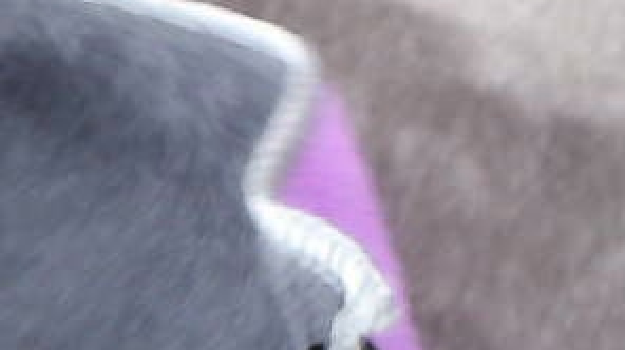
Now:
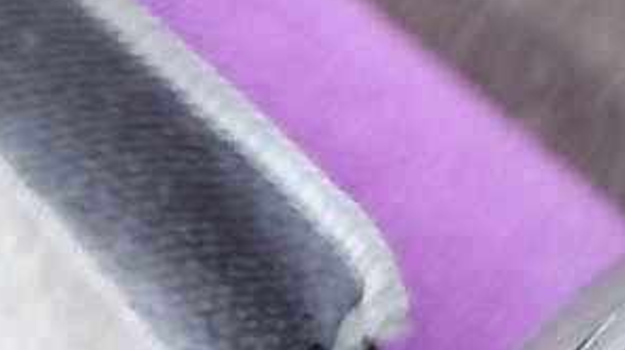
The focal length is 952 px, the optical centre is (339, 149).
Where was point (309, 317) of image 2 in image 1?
moved
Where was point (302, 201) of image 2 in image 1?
moved
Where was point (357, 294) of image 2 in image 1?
moved
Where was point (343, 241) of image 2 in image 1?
moved
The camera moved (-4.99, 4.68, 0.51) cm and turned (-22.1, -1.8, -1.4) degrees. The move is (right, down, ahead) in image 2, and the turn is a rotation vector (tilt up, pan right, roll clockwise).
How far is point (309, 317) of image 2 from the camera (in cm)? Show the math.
In image 1: it moved, so can't triangulate
Estimated depth ≈ 12.5 cm
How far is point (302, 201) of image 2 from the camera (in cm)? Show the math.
In image 1: it moved, so can't triangulate
Estimated depth ≈ 12.6 cm
